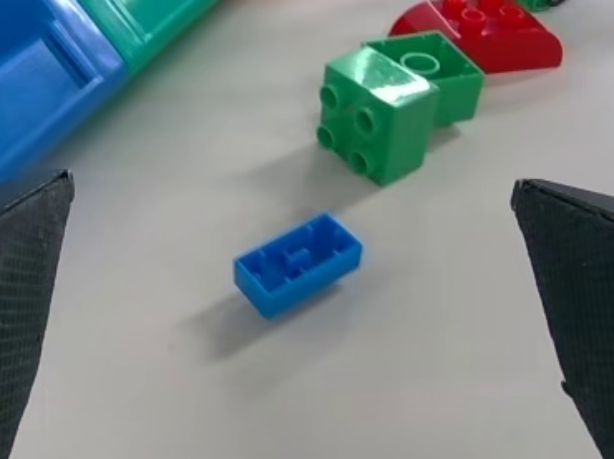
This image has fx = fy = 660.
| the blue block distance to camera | 7 in |
